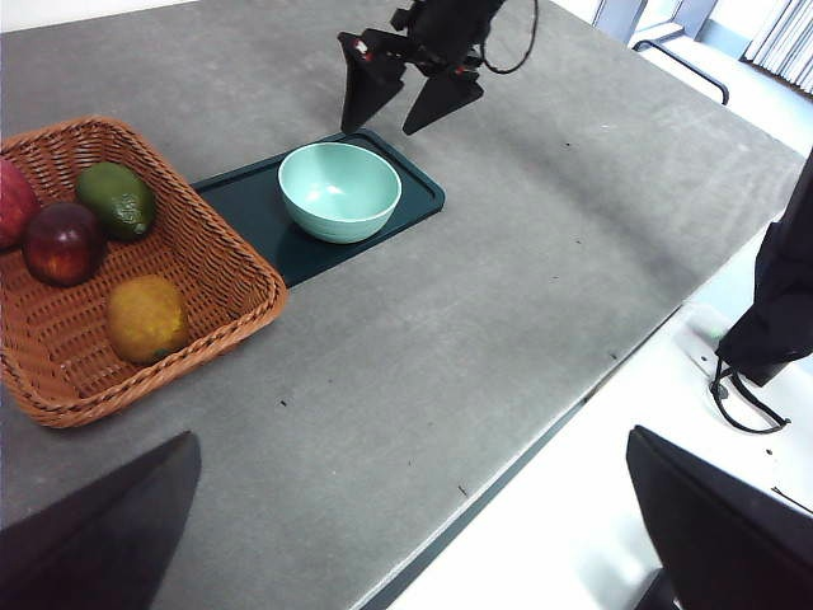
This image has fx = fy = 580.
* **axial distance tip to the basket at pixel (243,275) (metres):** 0.351
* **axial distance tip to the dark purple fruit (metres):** 0.334
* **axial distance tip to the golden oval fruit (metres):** 0.290
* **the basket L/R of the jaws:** left
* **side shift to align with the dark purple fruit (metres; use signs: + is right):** -0.274
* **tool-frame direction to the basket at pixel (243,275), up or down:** down
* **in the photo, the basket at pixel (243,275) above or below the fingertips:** above
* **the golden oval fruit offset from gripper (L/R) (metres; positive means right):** -0.199
